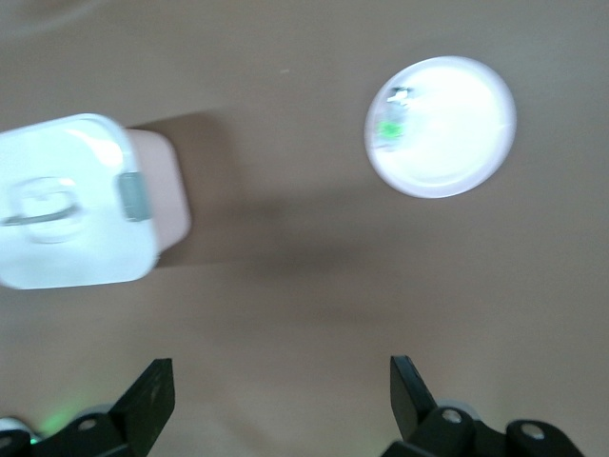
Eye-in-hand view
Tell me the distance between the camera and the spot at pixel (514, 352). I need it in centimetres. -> 55.6 cm
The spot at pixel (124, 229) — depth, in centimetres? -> 50.1 cm
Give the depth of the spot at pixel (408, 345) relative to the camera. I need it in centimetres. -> 59.9 cm
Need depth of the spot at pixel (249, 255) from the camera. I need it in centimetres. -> 63.7 cm
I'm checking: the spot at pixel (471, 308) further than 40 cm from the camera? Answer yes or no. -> yes
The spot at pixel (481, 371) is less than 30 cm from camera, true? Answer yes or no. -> no
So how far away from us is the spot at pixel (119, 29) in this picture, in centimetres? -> 59.8 cm
